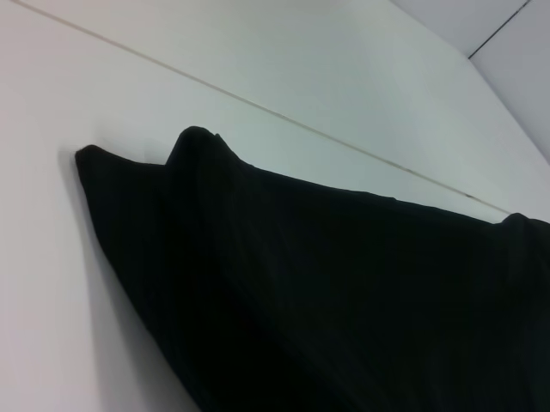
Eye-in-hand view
Which has the larger distance to the camera, the white bench at pixel [257, 61] or the black shirt at pixel [326, 292]?
[a] the black shirt
[b] the white bench
Answer:
[b]
Which has the larger distance to the camera, point [496, 203] or point [113, 15]?
[a] point [113, 15]
[b] point [496, 203]
Answer:
[b]
Which has the larger distance to the camera, point [97, 167] or point [16, 21]?
[a] point [97, 167]
[b] point [16, 21]
Answer:
[b]
Which has the larger distance to the camera, point [503, 51] or point [212, 105]?
[a] point [503, 51]
[b] point [212, 105]
Answer:
[a]
Looking at this photo, what's the depth of point [186, 162]?
[a] 174 mm
[b] 292 mm
Answer:
[b]
Calculate the distance from point [16, 21] to the white bench at pixel [257, 61].
[a] 1038 mm
[b] 2235 mm
[c] 482 mm
[d] 224 mm
Answer:
[d]
